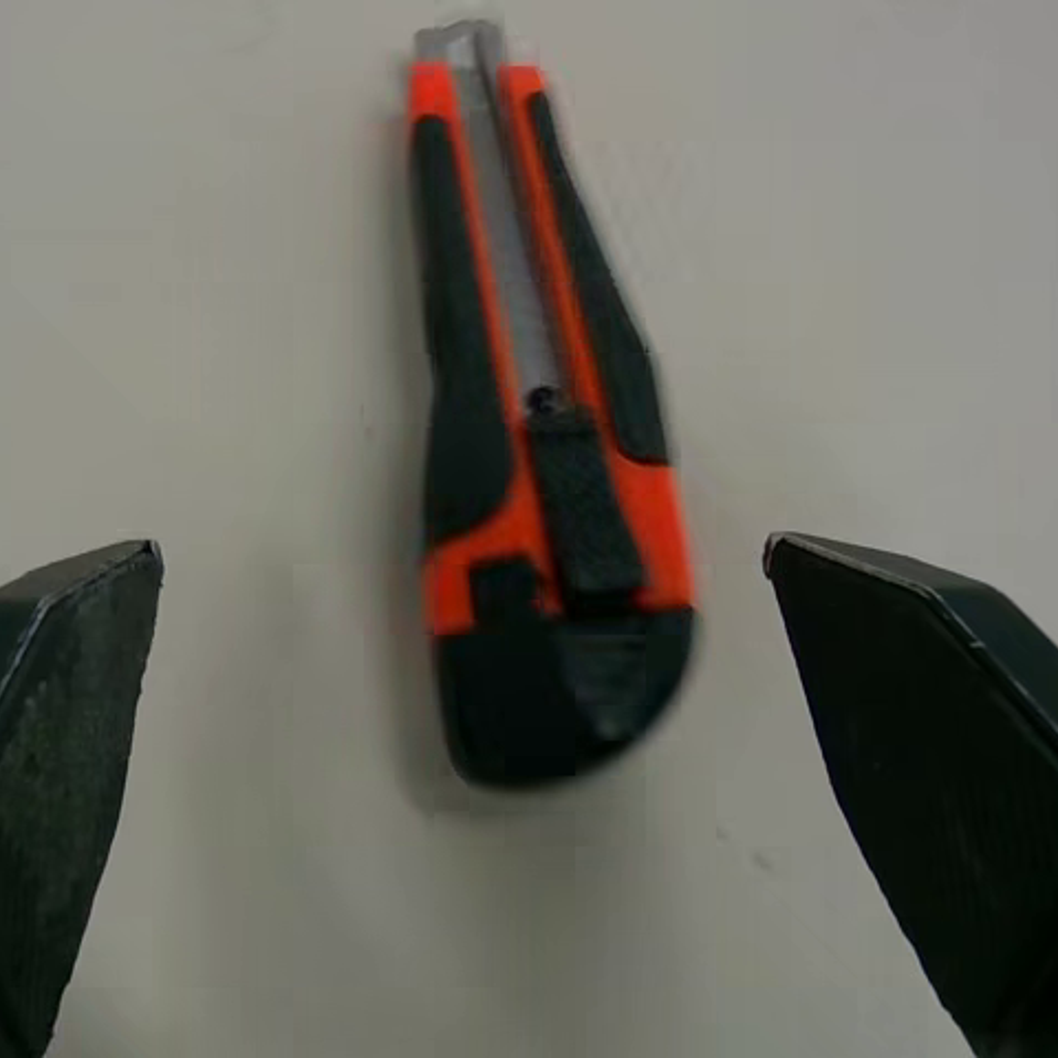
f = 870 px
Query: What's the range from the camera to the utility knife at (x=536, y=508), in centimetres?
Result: It's roughly 13 centimetres from the lens.
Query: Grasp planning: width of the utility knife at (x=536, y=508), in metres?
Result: The utility knife at (x=536, y=508): about 0.04 metres.
